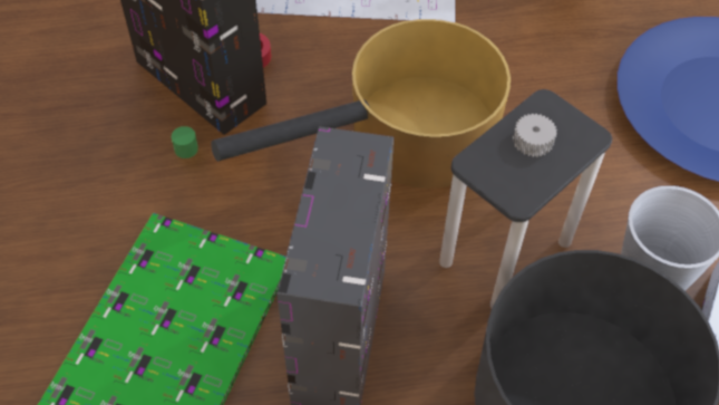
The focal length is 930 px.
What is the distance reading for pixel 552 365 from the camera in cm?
90.8

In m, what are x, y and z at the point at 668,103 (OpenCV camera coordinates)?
(0.366, -0.117, 1.099)

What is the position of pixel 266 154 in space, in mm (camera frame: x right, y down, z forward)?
(-105, -54, 1054)

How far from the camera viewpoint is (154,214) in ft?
3.254

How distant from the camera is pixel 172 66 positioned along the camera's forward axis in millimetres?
1054

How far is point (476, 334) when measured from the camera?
93.0 centimetres

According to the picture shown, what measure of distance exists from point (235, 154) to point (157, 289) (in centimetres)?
16.0

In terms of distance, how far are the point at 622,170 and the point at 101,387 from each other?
0.602m

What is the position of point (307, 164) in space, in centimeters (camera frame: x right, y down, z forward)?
(-5.9, -4.3, 104.7)

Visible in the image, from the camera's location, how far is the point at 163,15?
3.226 feet

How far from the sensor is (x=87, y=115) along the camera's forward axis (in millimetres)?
1083

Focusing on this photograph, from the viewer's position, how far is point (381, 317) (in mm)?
940

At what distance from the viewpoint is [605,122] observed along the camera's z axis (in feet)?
3.566

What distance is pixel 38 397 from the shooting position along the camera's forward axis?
88.7 centimetres
